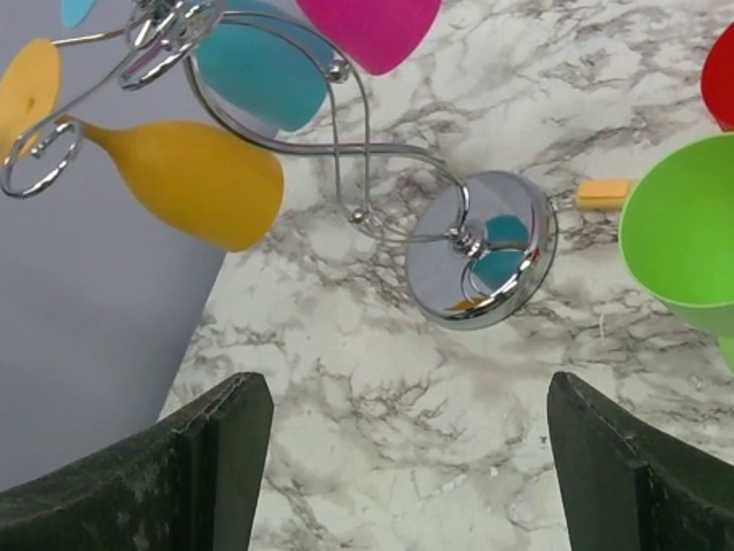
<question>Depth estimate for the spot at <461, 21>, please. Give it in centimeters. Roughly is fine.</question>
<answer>Somewhere near 71 centimeters.</answer>
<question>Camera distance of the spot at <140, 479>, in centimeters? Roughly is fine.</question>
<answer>It's roughly 9 centimeters from the lens.</answer>
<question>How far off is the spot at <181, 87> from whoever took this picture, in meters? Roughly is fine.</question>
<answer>About 0.83 meters from the camera.</answer>
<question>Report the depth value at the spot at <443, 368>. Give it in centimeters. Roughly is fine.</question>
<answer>Looks like 53 centimeters.</answer>
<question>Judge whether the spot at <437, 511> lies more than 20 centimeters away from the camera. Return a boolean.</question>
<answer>true</answer>
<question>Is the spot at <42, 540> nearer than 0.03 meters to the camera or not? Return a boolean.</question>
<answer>false</answer>
